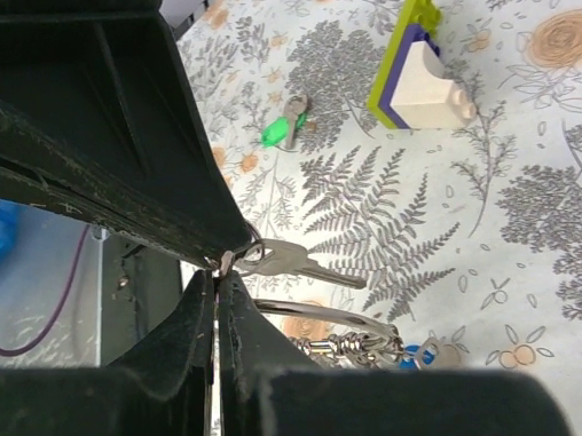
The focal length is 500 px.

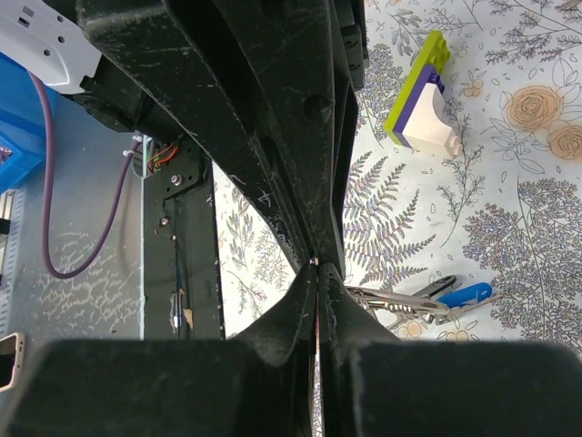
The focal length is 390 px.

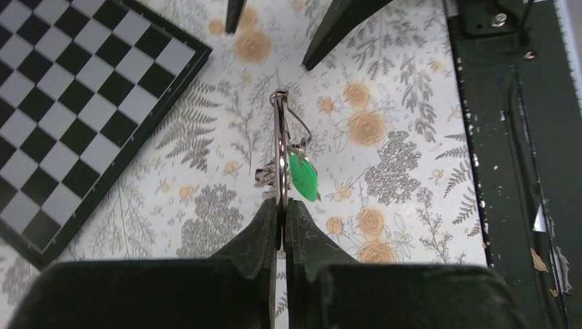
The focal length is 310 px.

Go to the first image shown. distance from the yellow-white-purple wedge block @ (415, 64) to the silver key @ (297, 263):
21 centimeters.
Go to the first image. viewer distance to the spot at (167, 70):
15 centimeters.
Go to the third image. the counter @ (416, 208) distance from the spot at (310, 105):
17 centimeters.
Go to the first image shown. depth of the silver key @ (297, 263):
17 centimeters.
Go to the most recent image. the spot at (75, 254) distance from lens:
36 centimeters.
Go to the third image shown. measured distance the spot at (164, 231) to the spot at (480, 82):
40 centimeters.
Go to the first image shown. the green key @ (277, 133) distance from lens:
44 centimeters.
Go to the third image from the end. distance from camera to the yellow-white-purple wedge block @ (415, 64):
33 centimeters.
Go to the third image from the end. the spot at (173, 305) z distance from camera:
44 centimeters.
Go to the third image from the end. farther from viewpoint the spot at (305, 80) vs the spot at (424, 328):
The spot at (305, 80).
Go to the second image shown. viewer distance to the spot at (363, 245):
35 centimeters.
